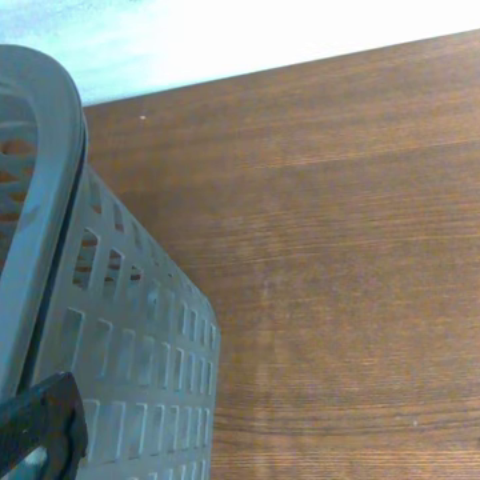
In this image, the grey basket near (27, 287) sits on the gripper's left.
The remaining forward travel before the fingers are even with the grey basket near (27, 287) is 5 cm.
